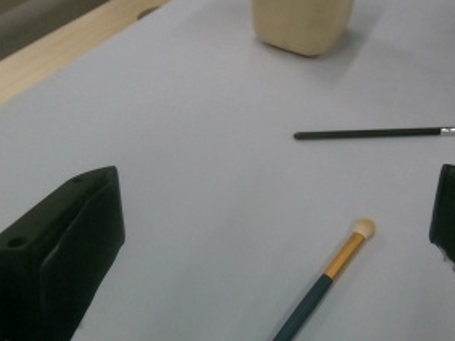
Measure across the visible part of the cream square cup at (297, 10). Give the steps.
Real span ≈ 9.2 cm
Opposite edges: (253, 10), (351, 10)
Span in the image = 351 − 253 = 98 px
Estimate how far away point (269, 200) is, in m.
0.238
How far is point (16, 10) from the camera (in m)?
1.312
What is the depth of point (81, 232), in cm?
7.3
